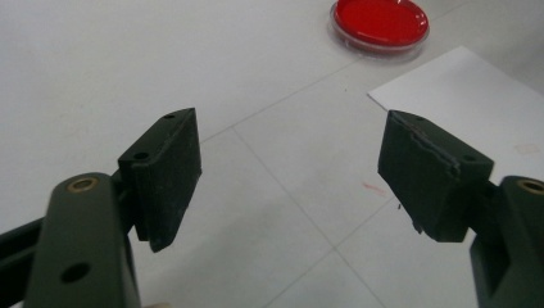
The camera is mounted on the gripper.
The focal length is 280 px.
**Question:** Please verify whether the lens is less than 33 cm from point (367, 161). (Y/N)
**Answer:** Y

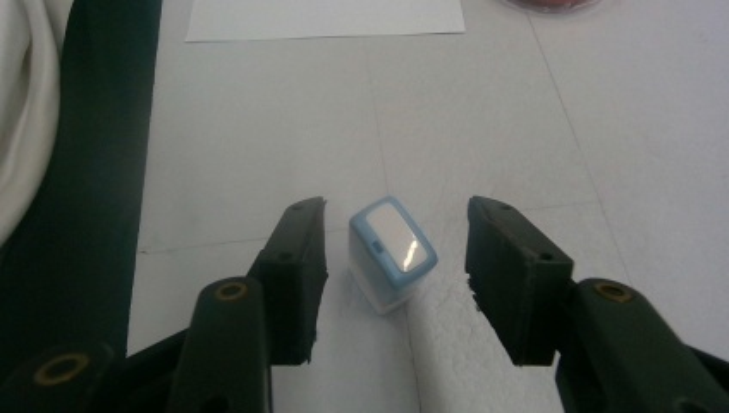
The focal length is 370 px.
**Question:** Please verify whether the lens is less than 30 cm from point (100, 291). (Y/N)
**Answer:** Y

